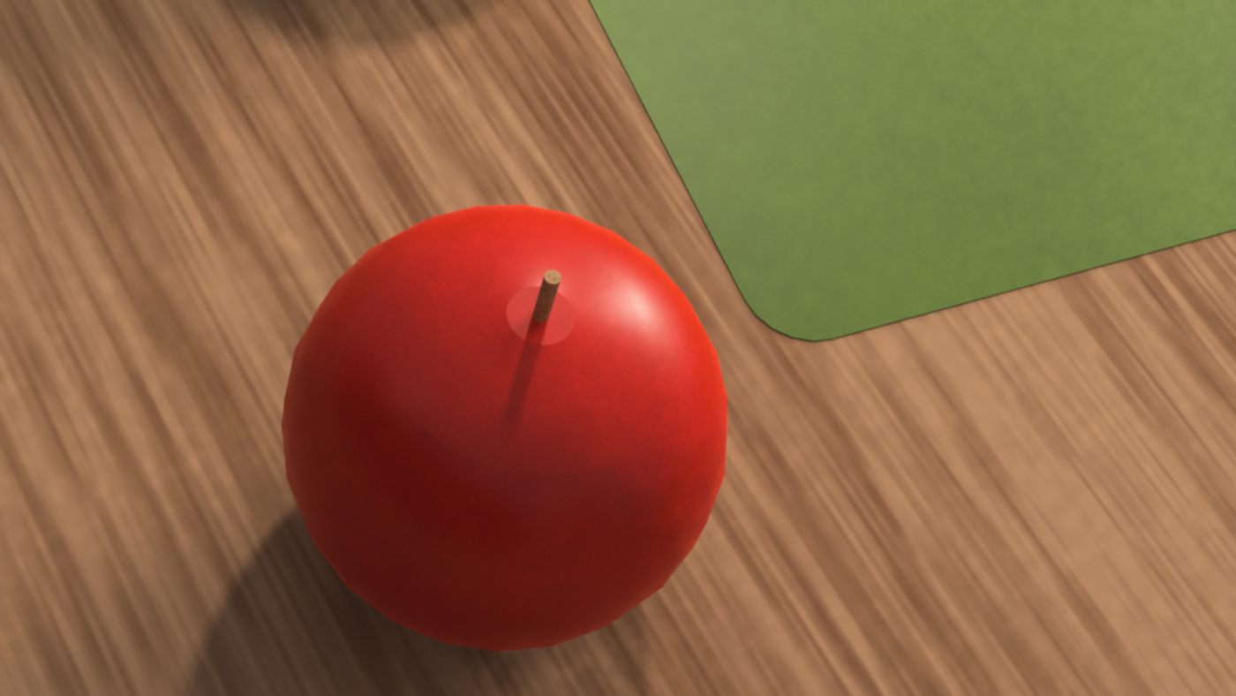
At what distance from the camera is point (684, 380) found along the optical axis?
280 mm

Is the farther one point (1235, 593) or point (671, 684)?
point (1235, 593)

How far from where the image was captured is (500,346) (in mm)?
269

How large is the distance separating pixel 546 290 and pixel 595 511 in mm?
33

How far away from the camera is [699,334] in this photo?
0.952ft

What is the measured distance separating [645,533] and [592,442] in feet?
0.059

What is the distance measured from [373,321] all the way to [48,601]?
0.257 ft

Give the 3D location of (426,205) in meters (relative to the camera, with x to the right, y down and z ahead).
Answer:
(-0.037, -0.028, 0.361)

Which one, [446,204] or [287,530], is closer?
[287,530]

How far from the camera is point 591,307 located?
0.276 m

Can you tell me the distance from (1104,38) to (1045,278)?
2.94 inches

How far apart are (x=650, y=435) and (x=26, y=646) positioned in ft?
0.359

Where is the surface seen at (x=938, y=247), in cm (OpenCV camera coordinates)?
(6.6, -2.1, 38.2)

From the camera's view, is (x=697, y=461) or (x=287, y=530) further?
(x=287, y=530)

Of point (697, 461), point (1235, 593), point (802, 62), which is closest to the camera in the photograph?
point (697, 461)

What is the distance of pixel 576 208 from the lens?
0.368 meters

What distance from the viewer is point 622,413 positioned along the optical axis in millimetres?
271

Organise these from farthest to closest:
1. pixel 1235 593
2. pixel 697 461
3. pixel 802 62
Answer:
pixel 802 62 > pixel 1235 593 > pixel 697 461

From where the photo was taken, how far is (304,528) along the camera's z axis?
1.048 ft

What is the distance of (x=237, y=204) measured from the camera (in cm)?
35.2

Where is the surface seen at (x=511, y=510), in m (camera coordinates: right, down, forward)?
(-0.015, 0.023, 0.266)

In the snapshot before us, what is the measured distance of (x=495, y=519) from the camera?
0.874ft

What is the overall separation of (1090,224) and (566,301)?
16.2 cm
